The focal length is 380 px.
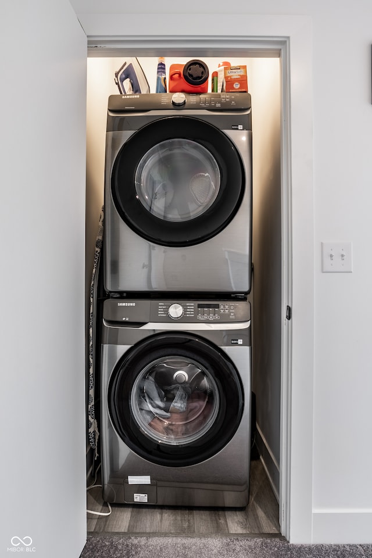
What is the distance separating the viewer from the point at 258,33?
148 cm

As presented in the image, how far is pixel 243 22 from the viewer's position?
1.48 meters

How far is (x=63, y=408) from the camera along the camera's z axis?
1.24 meters

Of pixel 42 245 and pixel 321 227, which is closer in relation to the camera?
pixel 42 245

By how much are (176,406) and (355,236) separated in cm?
106

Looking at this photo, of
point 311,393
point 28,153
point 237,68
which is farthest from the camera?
point 237,68

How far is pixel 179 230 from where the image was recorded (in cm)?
167

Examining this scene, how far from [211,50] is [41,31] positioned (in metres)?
0.76

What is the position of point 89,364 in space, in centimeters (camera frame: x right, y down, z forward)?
(-48, 42, 188)

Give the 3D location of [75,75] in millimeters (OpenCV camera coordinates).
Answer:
(-395, -729, 1358)

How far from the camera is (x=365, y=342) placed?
1514 millimetres

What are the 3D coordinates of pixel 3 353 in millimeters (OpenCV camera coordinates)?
(-419, 172, 871)

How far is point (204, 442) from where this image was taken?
1.66 metres

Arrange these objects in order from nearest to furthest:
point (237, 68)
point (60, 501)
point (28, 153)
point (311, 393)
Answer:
point (28, 153) → point (60, 501) → point (311, 393) → point (237, 68)

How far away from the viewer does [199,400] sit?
172 centimetres

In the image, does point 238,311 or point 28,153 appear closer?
point 28,153

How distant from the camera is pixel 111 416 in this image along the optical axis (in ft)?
5.50

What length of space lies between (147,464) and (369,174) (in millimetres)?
1546

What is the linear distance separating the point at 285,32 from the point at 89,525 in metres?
2.16

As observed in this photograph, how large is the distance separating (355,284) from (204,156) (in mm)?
856

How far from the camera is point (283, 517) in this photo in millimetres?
1522

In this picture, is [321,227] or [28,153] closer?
[28,153]

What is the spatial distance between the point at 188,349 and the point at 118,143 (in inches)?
38.3
